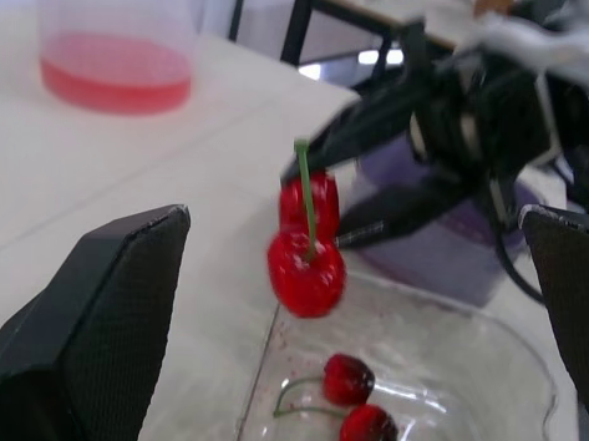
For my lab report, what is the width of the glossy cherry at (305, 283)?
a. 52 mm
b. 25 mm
b
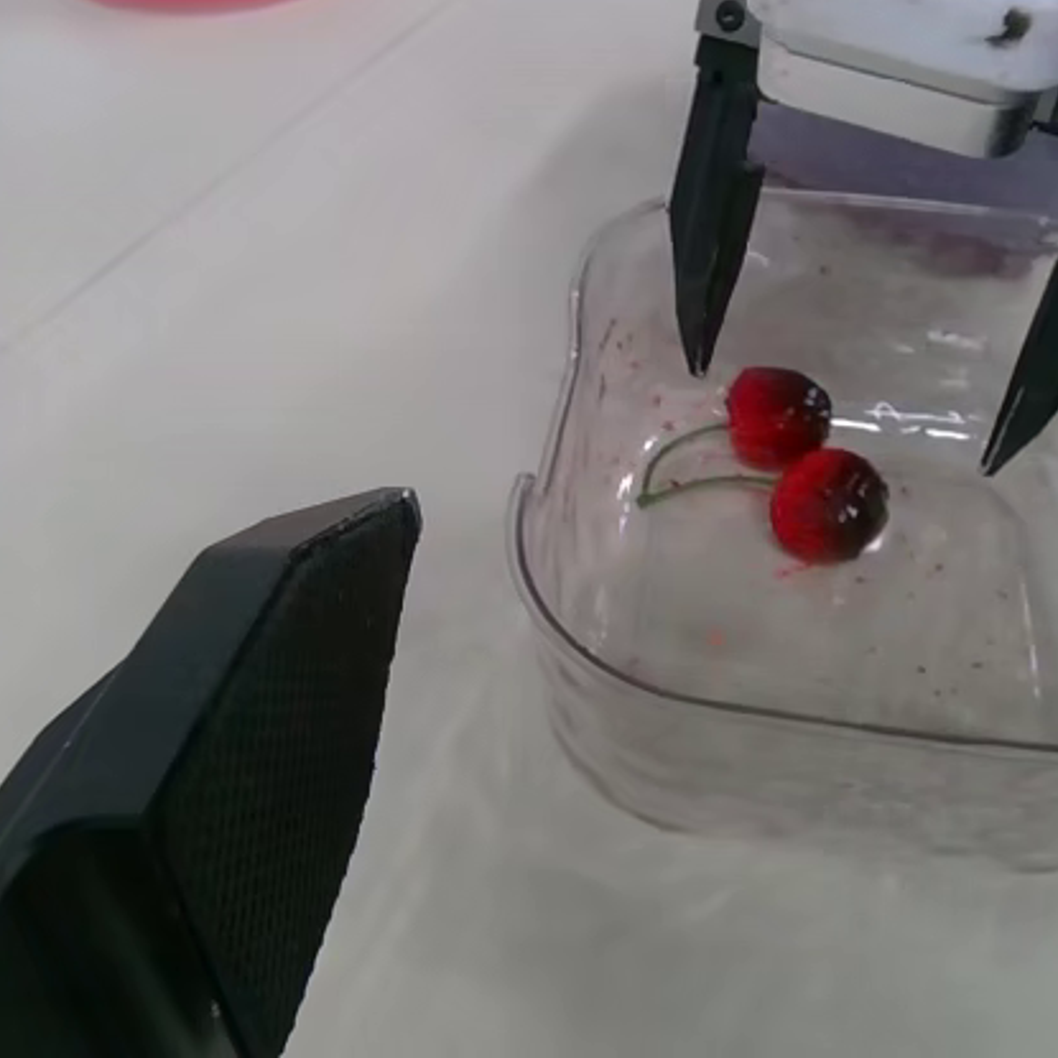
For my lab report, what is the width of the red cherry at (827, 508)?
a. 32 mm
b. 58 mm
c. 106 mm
a
